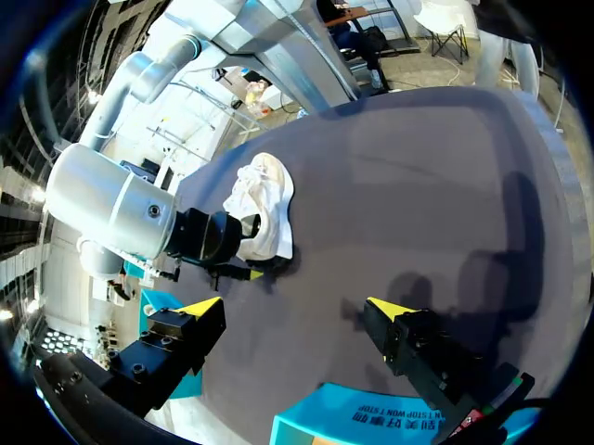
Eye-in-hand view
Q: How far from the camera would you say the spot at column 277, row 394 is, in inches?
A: 12 in or so.
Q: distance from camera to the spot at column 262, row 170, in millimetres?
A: Depth: 421 mm.
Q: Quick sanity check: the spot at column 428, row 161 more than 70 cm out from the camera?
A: no
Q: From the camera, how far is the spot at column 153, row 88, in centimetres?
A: About 32 cm from the camera.
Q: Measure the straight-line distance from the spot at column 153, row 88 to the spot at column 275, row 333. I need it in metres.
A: Best guess: 0.69 m.
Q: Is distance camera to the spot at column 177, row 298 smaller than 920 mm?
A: yes
